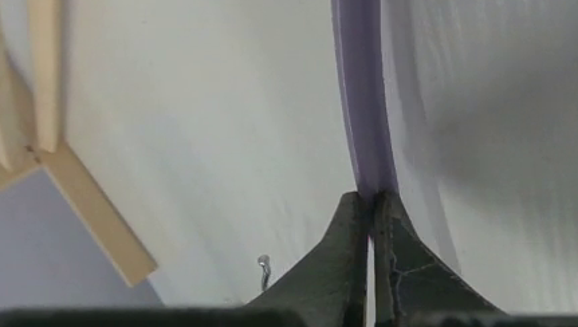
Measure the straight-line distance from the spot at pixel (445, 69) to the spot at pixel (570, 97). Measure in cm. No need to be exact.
approx 3 cm
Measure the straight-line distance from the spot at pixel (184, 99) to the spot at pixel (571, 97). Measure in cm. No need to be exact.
approx 18 cm
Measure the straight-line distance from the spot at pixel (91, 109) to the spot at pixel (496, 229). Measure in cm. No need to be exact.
approx 30 cm
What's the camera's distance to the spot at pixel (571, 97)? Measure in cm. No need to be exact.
Close to 10 cm.
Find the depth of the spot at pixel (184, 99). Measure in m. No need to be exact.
It's about 0.25 m away.
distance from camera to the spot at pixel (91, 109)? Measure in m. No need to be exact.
Approximately 0.38 m.
